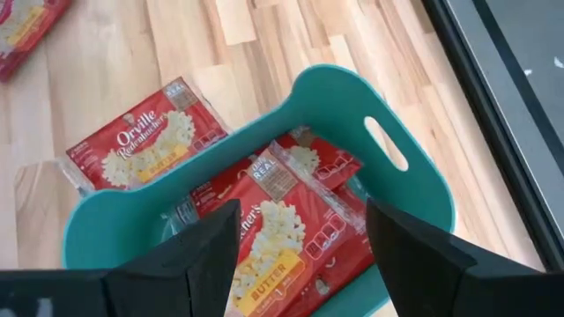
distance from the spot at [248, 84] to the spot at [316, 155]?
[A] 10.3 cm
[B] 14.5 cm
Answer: [B] 14.5 cm
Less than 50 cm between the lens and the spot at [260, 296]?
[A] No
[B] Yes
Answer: [B] Yes
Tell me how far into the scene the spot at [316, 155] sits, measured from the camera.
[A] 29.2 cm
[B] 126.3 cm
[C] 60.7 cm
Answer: [A] 29.2 cm
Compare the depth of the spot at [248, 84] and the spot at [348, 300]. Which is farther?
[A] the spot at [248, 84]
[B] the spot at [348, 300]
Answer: [A] the spot at [248, 84]
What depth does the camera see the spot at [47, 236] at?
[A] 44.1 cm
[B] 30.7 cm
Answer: [B] 30.7 cm
